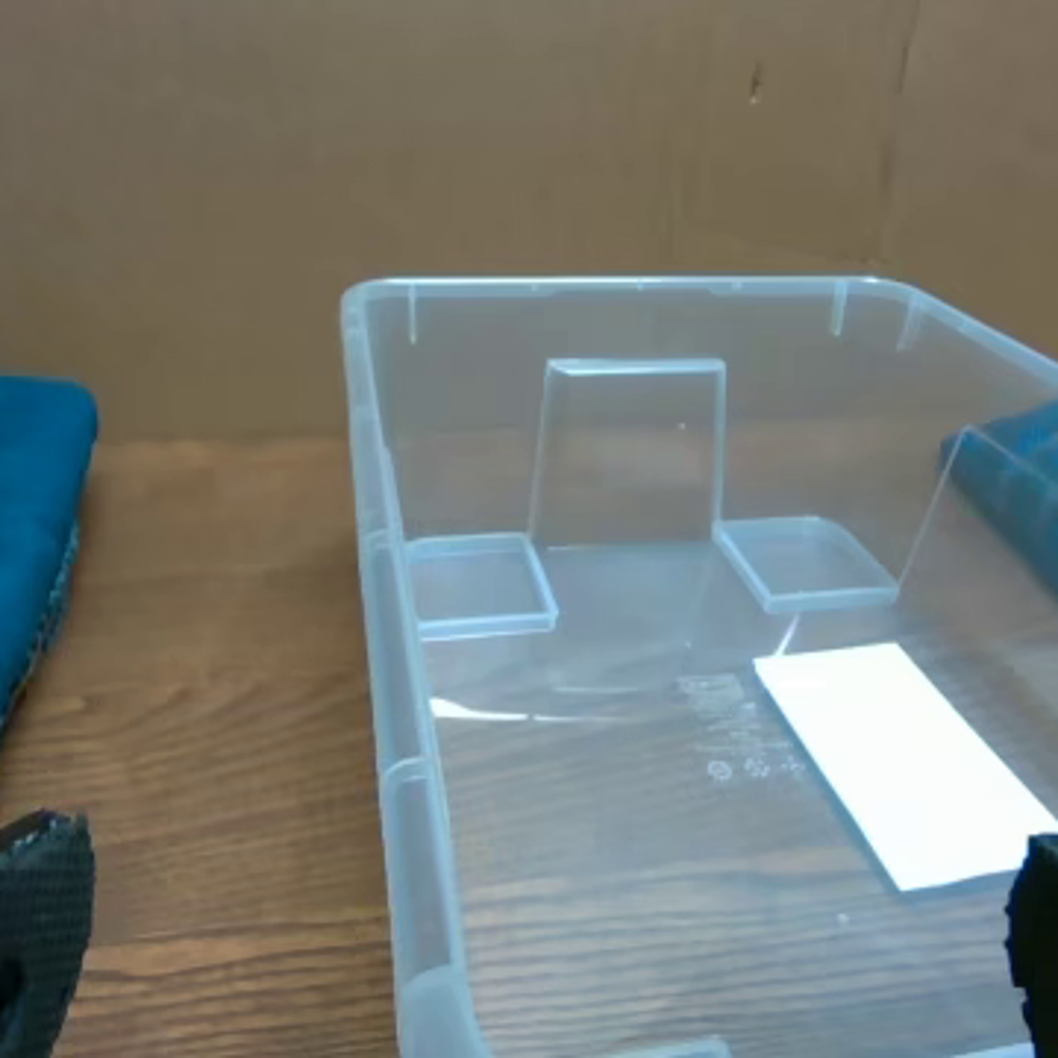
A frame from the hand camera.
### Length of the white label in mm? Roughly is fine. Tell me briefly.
Roughly 118 mm at its longest.

